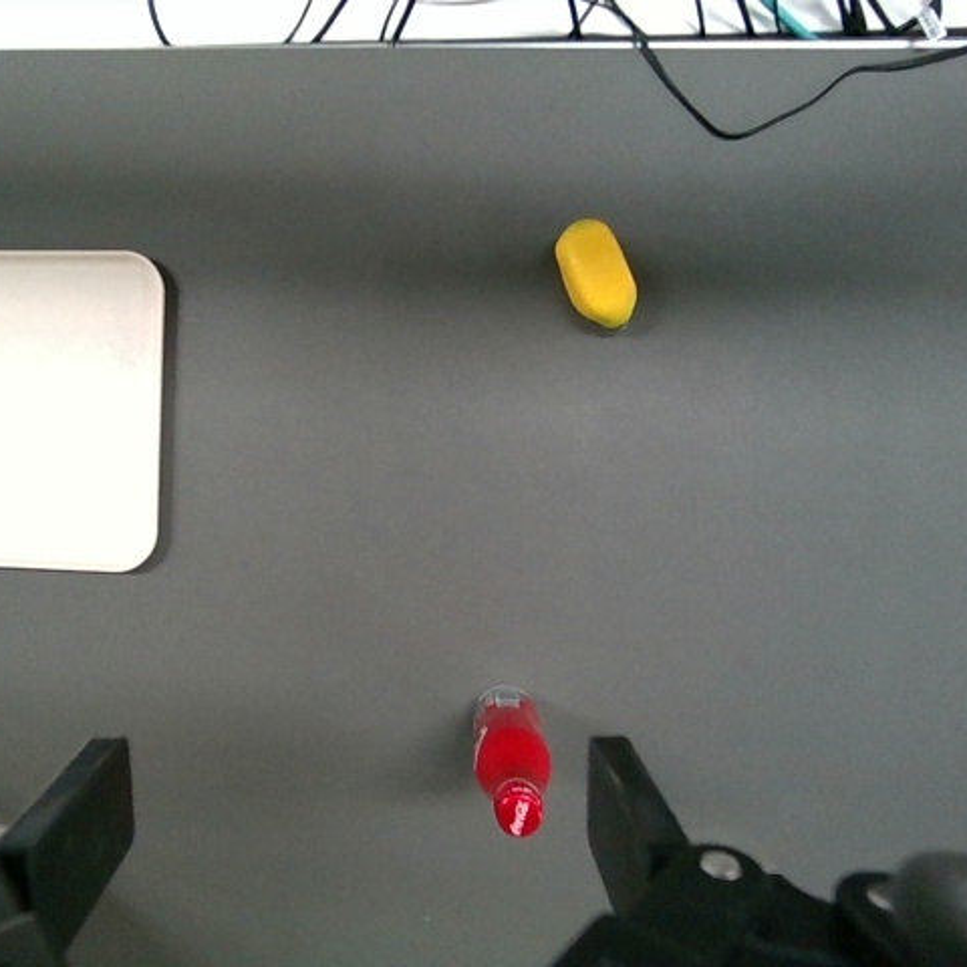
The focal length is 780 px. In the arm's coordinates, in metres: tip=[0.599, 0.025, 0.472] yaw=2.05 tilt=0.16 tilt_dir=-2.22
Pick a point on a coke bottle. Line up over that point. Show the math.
Coke bottle: at (512, 764)
Going straight down, the gripper lands at: (433, 556)
Offset right in the picture ≈ 0.053 m
Offset up in the picture ≈ -0.123 m
Picture right, in the arm's axes = (cos(yaw), sin(yaw)) = (cos(2.05), sin(2.05)) = (-0.461, 0.887)
Picture up, in the arm's axes = (-sin(yaw), cos(yaw)) = (-0.887, -0.461)
Move = offset right · picture right + offset up · picture up = 0.053 · (-0.461, 0.887) + (-0.123) · (-0.887, -0.461) = (0.085, 0.104) m
Target = tip + move = (0.599, 0.025) + (0.085, 0.104) = (0.684, 0.129) m
Length of the move = √(0.085² + 0.104²) = 0.134 m
Already lined up (within 0.02 m)? 0.134 ≥ 0.02, so no
